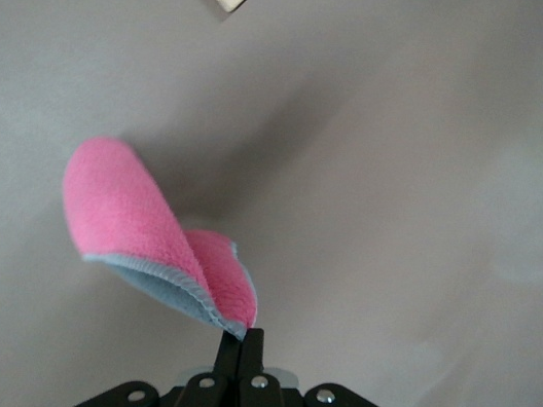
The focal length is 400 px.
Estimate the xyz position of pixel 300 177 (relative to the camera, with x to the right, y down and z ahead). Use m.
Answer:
(0.036, -0.033, 0.499)

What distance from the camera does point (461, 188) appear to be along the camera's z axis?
1.945ft

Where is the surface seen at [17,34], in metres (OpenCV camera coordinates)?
(-0.241, -0.161, 0.372)

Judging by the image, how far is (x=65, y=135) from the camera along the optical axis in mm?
399

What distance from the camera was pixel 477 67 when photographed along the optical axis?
570mm

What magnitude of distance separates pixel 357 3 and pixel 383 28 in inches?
1.84

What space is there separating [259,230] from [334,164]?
0.129 meters

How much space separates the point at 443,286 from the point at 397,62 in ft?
1.114

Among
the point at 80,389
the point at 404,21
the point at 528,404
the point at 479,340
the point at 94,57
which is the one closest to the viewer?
the point at 94,57

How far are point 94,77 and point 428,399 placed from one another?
66.1 cm

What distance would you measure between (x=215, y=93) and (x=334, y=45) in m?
0.162

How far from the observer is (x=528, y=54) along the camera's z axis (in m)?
0.600

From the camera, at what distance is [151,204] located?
194mm

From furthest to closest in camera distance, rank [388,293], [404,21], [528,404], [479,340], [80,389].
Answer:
1. [528,404]
2. [479,340]
3. [388,293]
4. [404,21]
5. [80,389]

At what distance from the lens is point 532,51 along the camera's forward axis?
23.69 inches

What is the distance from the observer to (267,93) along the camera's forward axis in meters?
0.467

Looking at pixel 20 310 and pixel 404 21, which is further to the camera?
pixel 404 21

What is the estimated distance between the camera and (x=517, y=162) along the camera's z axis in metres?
0.627

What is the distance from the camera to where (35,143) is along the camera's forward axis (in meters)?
0.391

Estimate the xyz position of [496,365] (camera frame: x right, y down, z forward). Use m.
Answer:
(0.385, 0.278, 0.683)

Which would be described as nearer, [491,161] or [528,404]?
[491,161]

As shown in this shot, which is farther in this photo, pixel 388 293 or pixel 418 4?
pixel 388 293

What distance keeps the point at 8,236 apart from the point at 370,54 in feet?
1.520
